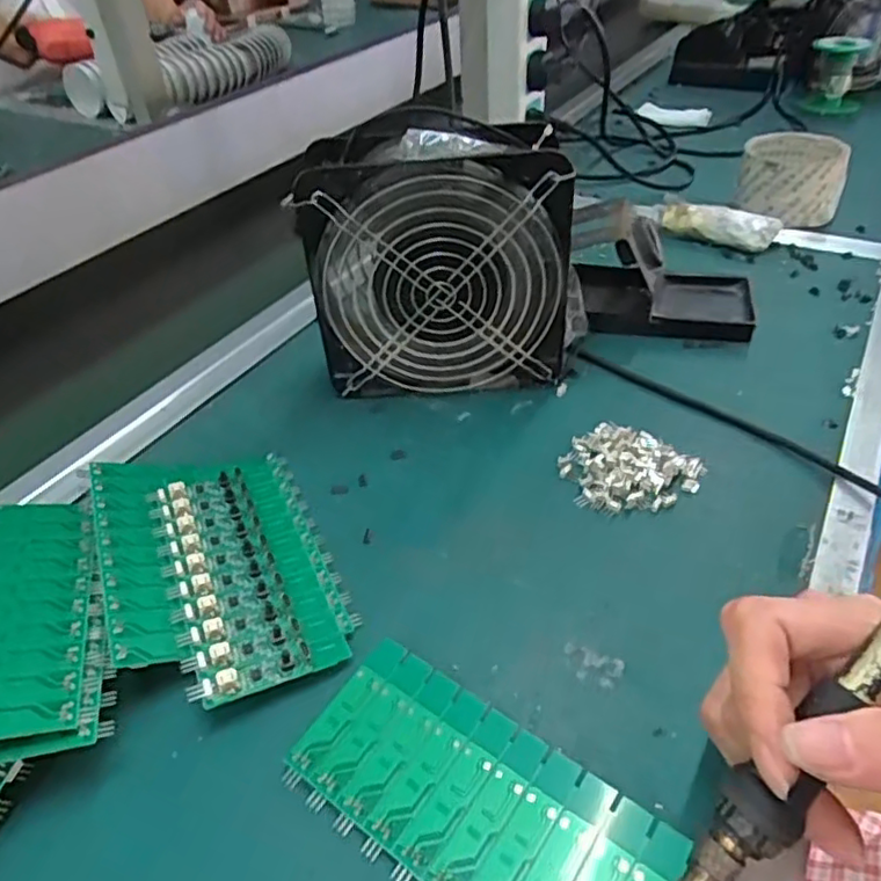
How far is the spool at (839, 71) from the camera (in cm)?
82.8
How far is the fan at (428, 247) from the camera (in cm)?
41.9
